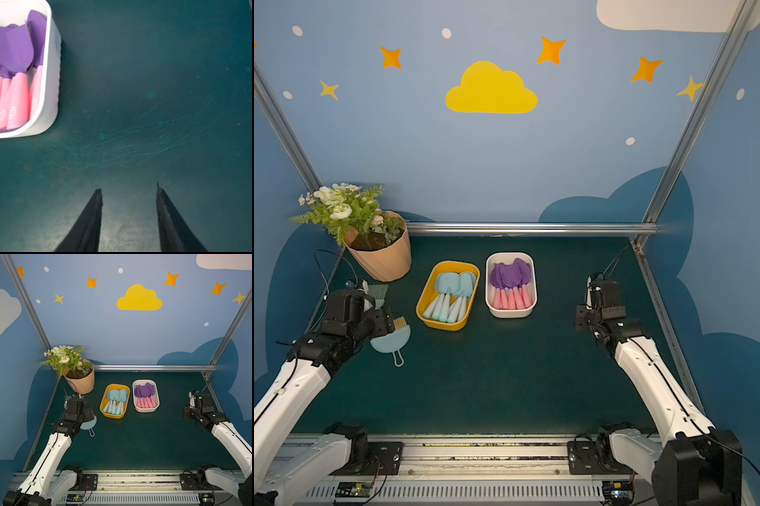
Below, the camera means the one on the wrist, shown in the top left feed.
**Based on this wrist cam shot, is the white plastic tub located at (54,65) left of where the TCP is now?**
Yes

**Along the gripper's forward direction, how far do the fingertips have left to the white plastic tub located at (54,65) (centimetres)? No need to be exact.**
21 centimetres

